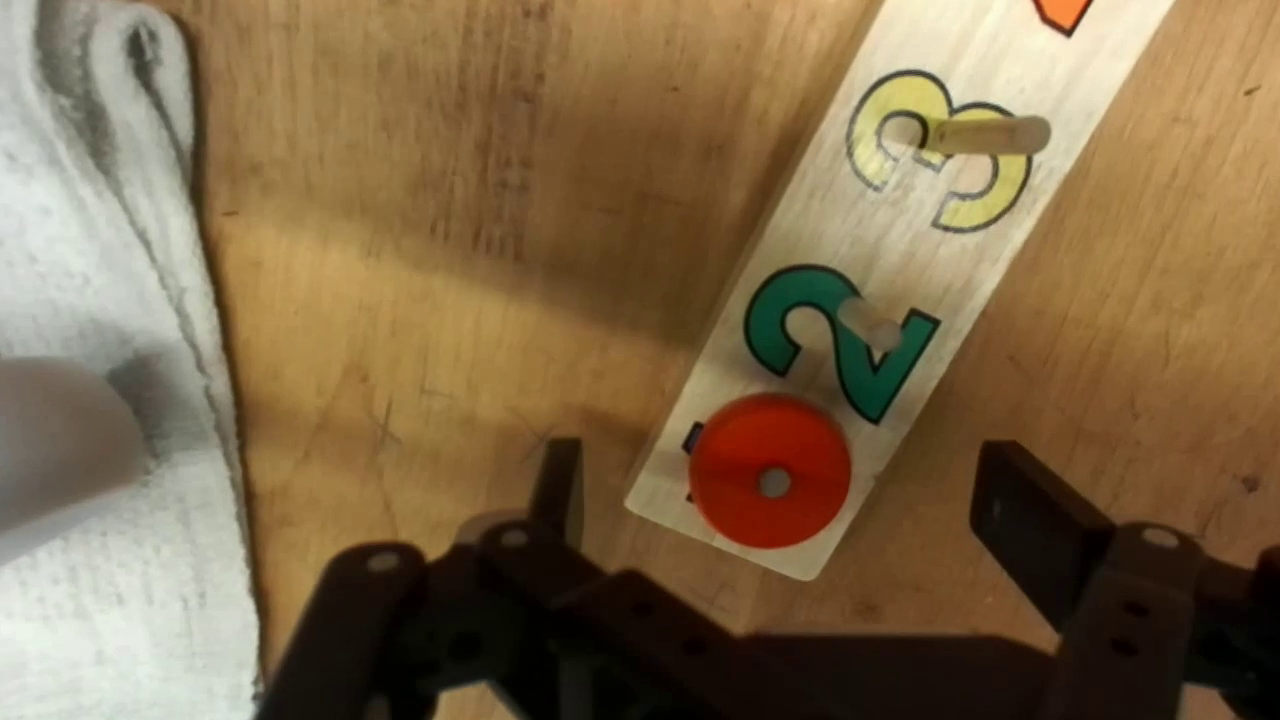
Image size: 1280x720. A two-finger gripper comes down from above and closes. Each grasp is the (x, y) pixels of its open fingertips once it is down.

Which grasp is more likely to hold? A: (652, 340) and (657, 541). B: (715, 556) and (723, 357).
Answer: B

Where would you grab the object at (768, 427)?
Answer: [[651, 508], [883, 412]]

